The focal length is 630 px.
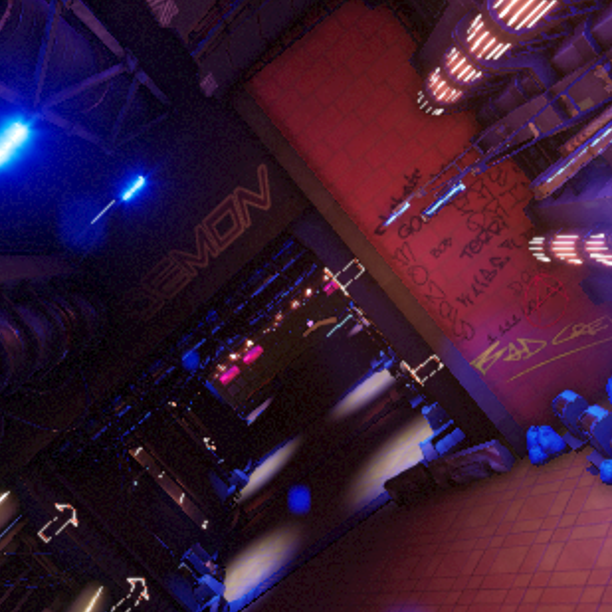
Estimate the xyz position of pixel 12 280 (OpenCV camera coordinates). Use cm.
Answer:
(-672, -55, 1416)

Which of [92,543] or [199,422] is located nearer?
[92,543]

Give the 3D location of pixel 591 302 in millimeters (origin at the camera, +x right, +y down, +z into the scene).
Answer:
(7417, 85, 17940)

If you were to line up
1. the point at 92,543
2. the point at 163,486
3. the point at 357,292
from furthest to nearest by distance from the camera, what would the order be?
the point at 163,486 → the point at 92,543 → the point at 357,292

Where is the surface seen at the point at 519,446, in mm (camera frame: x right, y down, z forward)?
(5928, 4055, 18088)

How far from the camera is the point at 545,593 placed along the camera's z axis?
12.7m

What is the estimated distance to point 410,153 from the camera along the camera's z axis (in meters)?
17.6

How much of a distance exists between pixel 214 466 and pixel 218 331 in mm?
16479

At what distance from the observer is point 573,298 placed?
17.9 m

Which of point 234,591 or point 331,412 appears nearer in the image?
point 234,591

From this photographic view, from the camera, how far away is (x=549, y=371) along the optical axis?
18.1 meters

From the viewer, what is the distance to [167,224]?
1959 cm

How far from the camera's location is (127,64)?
14.3m

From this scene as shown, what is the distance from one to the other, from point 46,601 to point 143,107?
16.0 metres

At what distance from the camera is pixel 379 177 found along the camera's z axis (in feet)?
57.7

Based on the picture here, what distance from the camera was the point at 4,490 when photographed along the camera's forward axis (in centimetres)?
2013

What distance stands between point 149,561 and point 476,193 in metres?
18.3

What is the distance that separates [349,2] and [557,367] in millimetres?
10739

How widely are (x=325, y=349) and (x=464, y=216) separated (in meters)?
41.7

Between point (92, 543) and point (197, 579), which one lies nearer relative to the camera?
point (92, 543)

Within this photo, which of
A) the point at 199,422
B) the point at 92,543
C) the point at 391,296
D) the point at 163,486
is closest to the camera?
the point at 391,296

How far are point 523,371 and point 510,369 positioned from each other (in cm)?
37

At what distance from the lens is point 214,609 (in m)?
22.3
